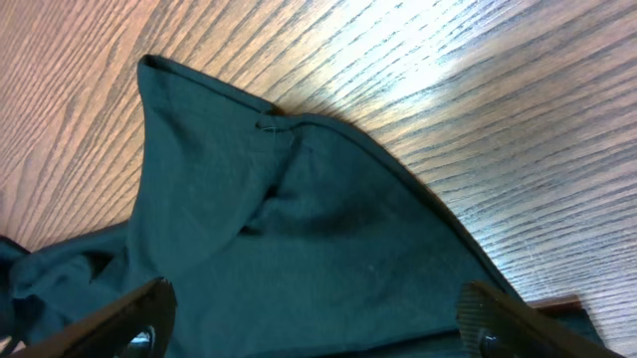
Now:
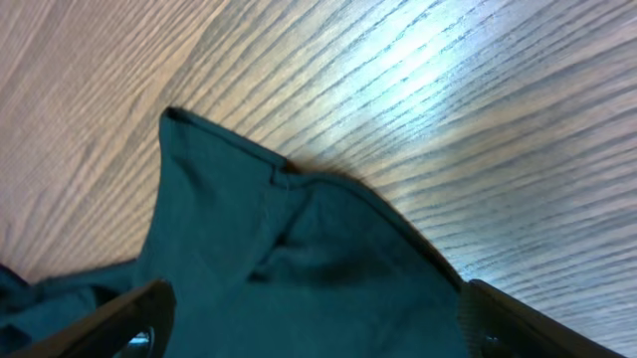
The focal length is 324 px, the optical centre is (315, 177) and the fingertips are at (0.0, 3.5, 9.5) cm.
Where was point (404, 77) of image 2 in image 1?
[398, 2]
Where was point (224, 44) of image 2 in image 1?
out of view
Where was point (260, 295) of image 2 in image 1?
[253, 249]
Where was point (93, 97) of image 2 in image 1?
[67, 50]
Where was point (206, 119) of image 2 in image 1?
[187, 66]
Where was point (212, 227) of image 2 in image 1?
[201, 182]
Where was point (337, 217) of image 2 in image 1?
[330, 164]
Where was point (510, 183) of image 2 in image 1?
[514, 117]
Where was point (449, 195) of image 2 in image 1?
[448, 134]
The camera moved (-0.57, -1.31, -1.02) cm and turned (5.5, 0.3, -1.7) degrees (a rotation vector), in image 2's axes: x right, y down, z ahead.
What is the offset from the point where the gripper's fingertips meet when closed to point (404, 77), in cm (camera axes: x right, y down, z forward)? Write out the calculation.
Same point in image 1: (398, 2)
Lens distortion: small
With the camera's turn undone = (398, 2) rotated by (-5.5, -0.3, 1.7) degrees = (397, 43)
Shift in y = 43 − 77 = -34 px
Pixels from centre = 43 − 177 = -134 px
Depth = (focal length × move down − pixels from centre × move ahead) / shift = (324 × (-1.31) − (-134) × (-1.02)) / (-34) = (-424.44 − 136.68) / (-34) = -561.12 / (-34) = 16.5 cm
Right of the camera = (x − centre x) × depth / focal length = (404 − 315) × 16.5 / 324 = 4.5 cm
Down from the camera = (y − centre y) × depth / focal length = (77 − 177) × 16.5 / 324 = -5.1 cm
Offset = (right, down, depth) − fingertips = (4.5, -5.1, 16.5) − (0.0, 3.5, 9.5) = (4.5, -8.6, 7.0) cm
Would closing now pinch that exact spot? no
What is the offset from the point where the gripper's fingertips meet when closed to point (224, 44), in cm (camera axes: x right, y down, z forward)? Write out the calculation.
Same point in image 1: out of view, so can't triangulate
Depth ≈ 19.6 cm
Right of the camera = (x − centre x) × depth / focal length = (224 − 315) × 19.6 / 324 = -5.5 cm
Down from the camera = (y − centre y) × depth / focal length = (44 − 177) × 19.6 / 324 = -8.0 cm
Offset = (right, down, depth) − fingertips = (-5.5, -8.0, 19.6) − (0.0, 3.5, 9.5) = (-5.5, -11.5, 10.1) cm
Would closing now pinch that exact spot? no
